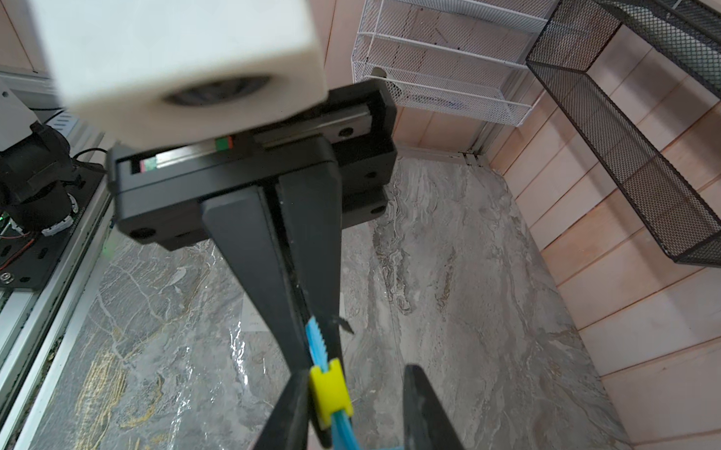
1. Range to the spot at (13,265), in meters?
0.396 meters
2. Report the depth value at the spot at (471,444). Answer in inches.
16.6 inches
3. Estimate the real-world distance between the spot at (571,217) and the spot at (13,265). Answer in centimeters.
81.4 centimeters
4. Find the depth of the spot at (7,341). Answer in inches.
14.3 inches
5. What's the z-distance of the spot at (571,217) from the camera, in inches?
23.0 inches
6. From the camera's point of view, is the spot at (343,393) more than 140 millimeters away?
no
